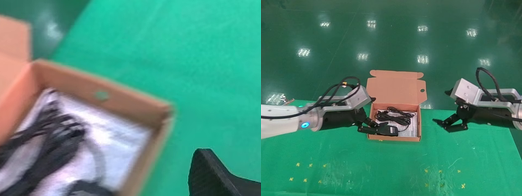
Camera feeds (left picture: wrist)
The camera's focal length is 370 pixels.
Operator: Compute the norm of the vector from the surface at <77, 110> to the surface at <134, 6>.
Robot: 16.8cm
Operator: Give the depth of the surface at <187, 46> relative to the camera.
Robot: 46.0cm
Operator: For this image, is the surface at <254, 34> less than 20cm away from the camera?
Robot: no
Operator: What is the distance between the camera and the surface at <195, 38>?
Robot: 46.5cm
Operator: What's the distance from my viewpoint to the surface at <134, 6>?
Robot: 50.2cm
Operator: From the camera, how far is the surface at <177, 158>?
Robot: 38.8cm
